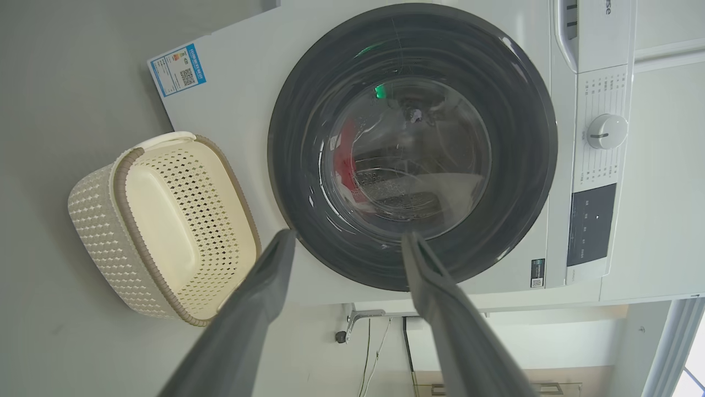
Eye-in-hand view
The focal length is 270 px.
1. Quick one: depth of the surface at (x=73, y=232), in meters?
0.334 m.
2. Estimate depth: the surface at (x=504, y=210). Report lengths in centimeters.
40.8 cm.
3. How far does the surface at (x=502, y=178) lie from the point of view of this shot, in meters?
0.399 m.
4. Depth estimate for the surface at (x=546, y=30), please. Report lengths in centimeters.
31.9 cm.
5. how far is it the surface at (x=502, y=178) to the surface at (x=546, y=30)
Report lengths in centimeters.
19.6 cm.
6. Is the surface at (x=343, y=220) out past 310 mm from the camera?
Yes.
